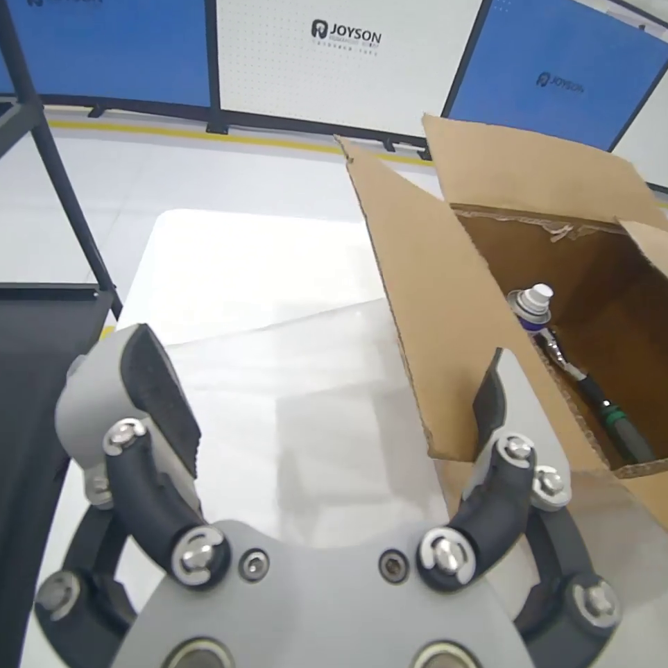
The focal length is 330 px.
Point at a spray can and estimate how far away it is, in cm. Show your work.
Position in the image: (536, 303)
Edges: (528, 288), (539, 330)
Span in the image = sqrt((539 - 528)**2 + (330 - 288)**2) = 43 px
Real span ~ 4.0 cm
Distance from the camera = focal length * real span / span in the image = 330 * 4.0 / 43 = 30.7 cm
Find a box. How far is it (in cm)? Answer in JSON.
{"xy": [426, 300], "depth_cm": 17.6}
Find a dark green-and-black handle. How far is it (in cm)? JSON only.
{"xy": [595, 395], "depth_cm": 35.3}
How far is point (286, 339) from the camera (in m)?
0.370
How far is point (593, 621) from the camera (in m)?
0.060
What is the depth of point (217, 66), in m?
1.855
